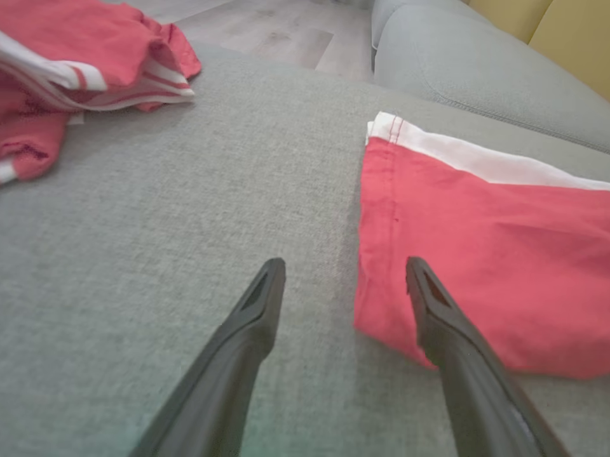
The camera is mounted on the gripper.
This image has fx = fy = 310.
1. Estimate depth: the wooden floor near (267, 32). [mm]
1780
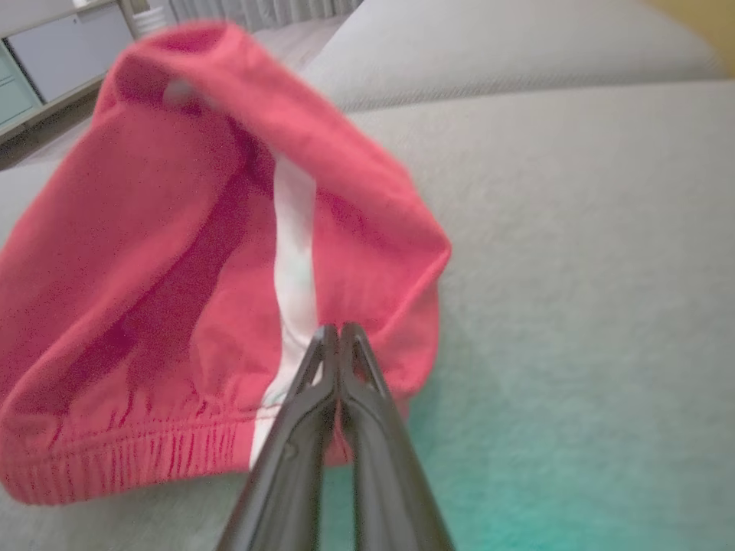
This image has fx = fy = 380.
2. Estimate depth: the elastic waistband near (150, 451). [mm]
103
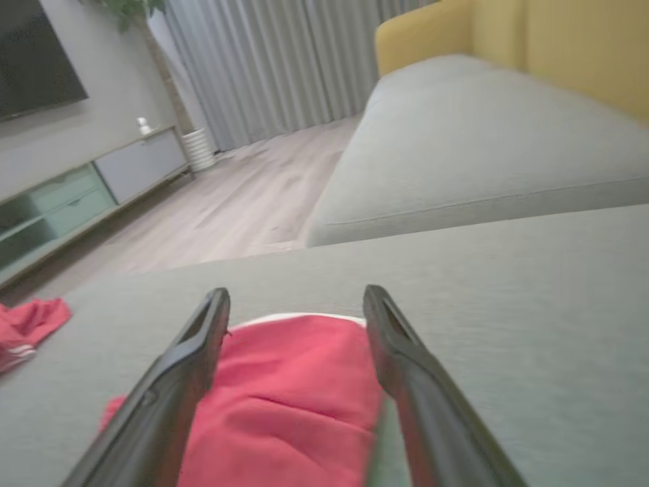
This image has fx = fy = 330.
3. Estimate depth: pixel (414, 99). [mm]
1125
